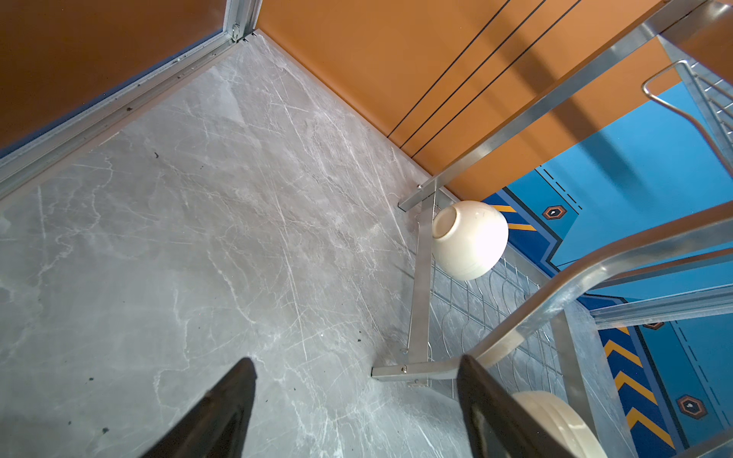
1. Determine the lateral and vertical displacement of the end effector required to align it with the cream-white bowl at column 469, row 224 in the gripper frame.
right: 14.9 centimeters and down: 6.7 centimeters
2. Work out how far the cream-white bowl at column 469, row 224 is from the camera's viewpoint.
34.3 centimeters
